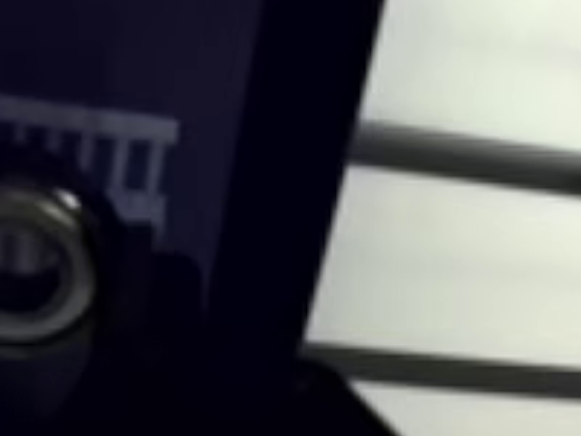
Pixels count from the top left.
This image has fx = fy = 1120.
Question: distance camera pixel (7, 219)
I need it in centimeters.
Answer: 16.8 centimeters

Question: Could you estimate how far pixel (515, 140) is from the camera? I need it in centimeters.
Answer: 20.6 centimeters

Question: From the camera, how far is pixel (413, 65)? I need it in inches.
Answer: 7.8 inches

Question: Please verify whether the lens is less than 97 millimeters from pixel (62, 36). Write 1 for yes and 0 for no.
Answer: 0

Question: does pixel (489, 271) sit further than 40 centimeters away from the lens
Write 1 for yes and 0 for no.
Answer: 0

